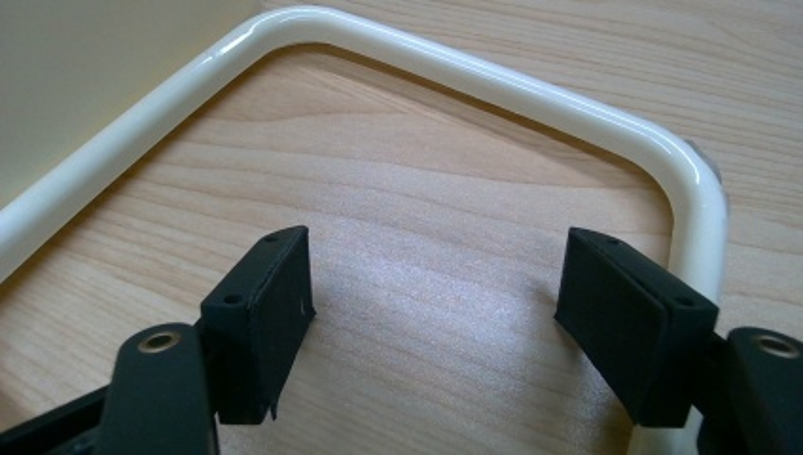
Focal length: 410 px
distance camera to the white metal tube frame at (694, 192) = 0.116m
